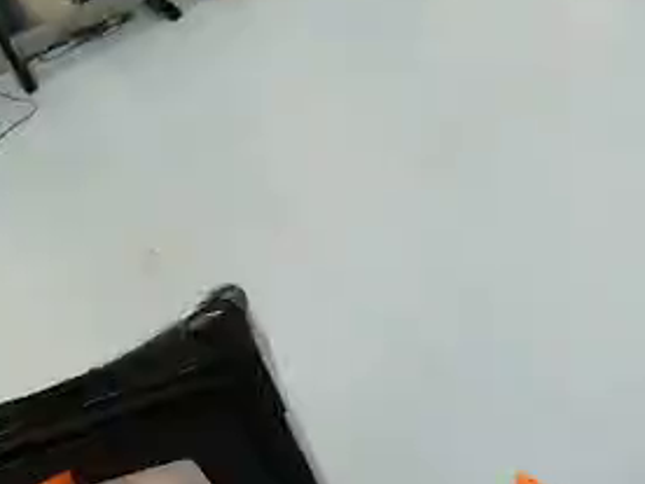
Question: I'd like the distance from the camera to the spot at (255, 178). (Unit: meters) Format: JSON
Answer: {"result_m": 1.87}

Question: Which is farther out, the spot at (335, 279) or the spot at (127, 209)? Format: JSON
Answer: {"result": "spot at (127, 209)"}

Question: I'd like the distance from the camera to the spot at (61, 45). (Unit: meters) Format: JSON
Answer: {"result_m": 3.52}

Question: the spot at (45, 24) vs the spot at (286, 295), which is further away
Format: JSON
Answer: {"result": "spot at (45, 24)"}

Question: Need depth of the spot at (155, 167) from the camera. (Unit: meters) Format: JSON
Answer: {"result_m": 2.10}

